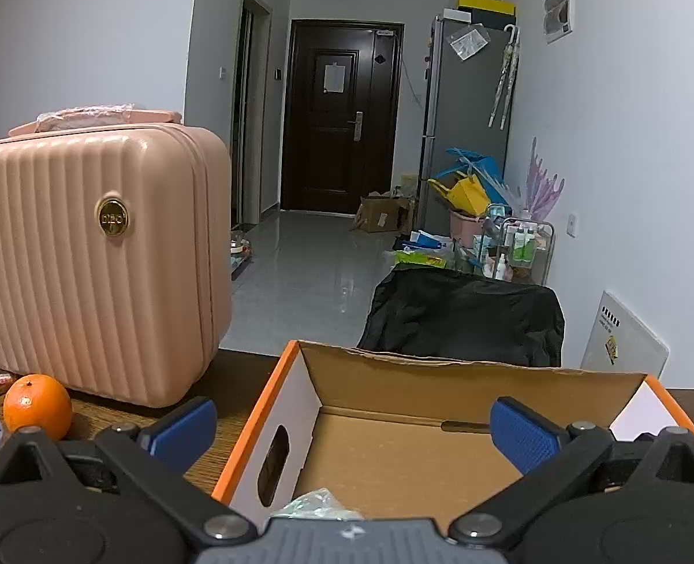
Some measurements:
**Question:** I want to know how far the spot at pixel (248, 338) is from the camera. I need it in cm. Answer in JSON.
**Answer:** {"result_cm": 204}

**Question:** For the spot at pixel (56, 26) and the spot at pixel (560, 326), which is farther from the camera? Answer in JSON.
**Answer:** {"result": "spot at pixel (56, 26)"}

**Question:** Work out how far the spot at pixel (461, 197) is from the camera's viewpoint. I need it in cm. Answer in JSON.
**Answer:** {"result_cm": 242}

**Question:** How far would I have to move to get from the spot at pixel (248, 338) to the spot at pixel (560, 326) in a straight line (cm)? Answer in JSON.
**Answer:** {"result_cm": 146}

